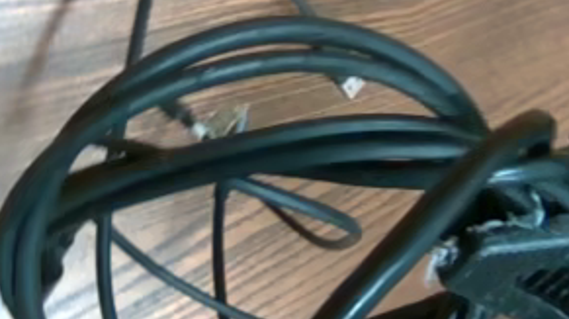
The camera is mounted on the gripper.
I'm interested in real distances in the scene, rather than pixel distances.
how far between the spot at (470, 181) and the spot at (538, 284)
Around 0.041m.
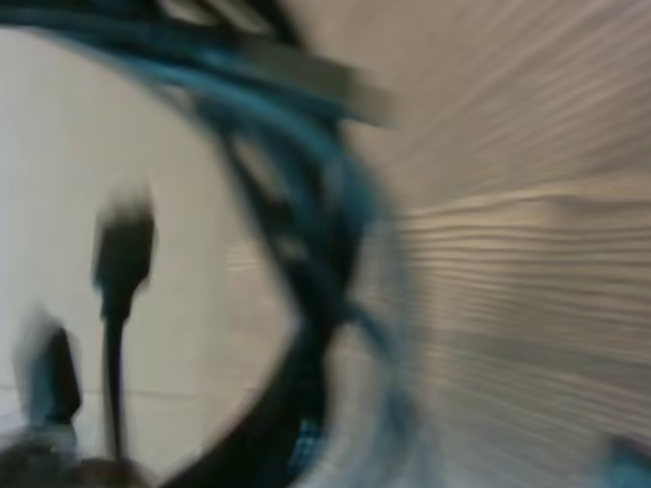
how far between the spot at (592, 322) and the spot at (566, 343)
Around 0.016m.
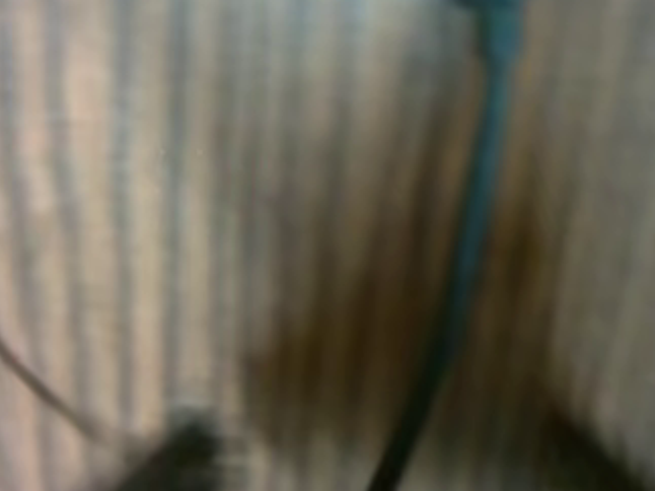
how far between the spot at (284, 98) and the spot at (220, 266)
Around 0.029m.
